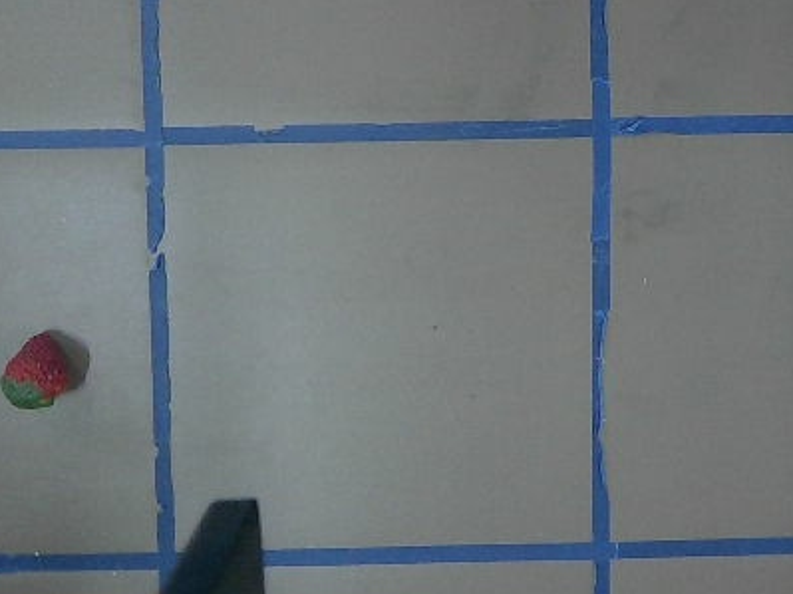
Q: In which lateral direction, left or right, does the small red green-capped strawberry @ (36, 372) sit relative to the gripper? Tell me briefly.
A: Left, I think.
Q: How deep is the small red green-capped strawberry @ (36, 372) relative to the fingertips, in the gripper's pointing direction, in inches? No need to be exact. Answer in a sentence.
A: It's 12 inches.
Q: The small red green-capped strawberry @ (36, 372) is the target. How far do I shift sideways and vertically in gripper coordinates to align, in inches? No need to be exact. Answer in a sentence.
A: Shift 9 inches to the left and 3 inches down.
